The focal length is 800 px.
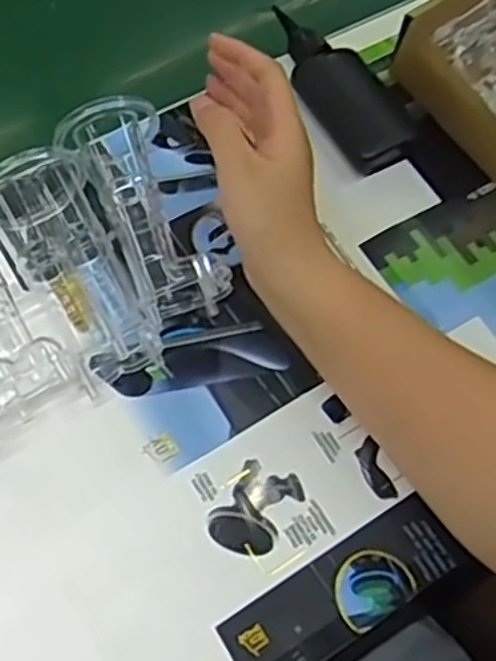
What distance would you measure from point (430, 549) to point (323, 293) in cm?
14.9

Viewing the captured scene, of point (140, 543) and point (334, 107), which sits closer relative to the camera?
point (140, 543)

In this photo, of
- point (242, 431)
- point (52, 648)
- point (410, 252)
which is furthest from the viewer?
point (410, 252)

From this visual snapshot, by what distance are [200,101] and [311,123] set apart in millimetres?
133

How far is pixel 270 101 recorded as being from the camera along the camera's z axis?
0.436 m

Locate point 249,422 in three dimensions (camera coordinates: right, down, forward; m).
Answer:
(0.000, 0.051, 0.461)

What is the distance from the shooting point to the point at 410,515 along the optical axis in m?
0.445

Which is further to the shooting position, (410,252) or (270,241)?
(410,252)

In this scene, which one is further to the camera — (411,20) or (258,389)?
(411,20)

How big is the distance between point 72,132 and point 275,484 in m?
0.238

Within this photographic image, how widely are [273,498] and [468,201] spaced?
0.795 ft

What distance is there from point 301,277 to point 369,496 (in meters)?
0.129

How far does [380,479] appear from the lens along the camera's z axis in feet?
1.494

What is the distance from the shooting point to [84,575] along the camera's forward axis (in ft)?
1.390

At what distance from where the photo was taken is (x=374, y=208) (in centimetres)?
51.6

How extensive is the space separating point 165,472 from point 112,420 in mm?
41

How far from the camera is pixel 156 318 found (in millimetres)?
458

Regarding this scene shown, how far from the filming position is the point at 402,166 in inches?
21.07

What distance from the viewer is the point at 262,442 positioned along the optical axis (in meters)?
0.457

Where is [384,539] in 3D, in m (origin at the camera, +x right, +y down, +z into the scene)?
(0.072, 0.110, 0.444)

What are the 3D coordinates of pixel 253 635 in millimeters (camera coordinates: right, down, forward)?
(2, 152, 419)

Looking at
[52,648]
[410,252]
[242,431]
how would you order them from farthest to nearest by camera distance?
[410,252] → [242,431] → [52,648]

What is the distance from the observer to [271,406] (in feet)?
1.530
